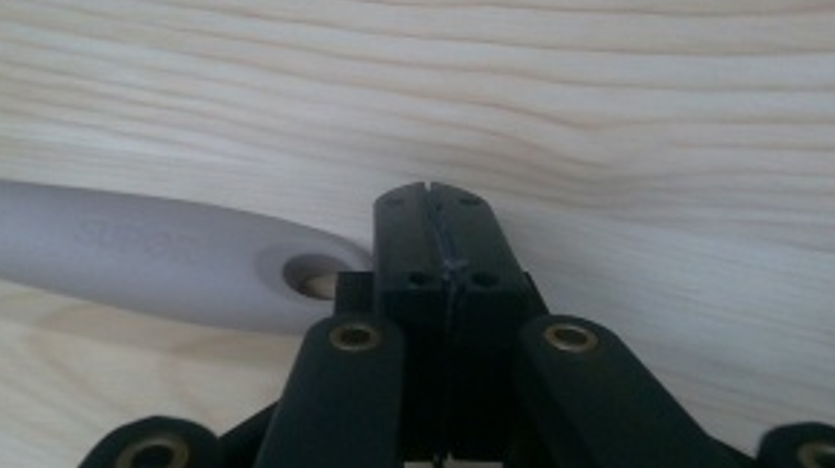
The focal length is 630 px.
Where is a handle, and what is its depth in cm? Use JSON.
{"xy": [39, 241], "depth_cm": 12.7}
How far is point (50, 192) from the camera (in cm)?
13.5
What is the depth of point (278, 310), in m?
0.098
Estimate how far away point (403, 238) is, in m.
0.088
